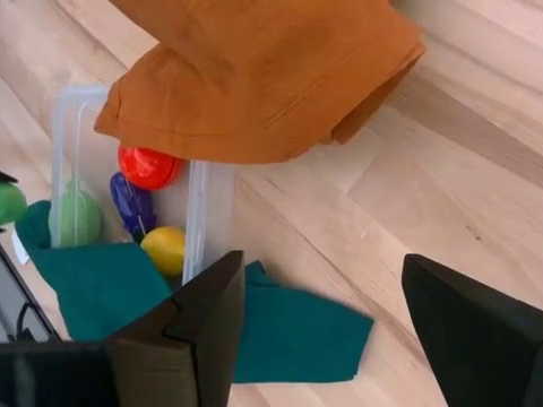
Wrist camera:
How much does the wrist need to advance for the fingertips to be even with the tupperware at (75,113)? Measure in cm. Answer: about 23 cm
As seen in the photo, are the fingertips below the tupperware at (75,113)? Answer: yes
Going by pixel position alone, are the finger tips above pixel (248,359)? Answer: yes
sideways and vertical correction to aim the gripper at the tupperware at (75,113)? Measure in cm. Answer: left by 20 cm; up by 2 cm
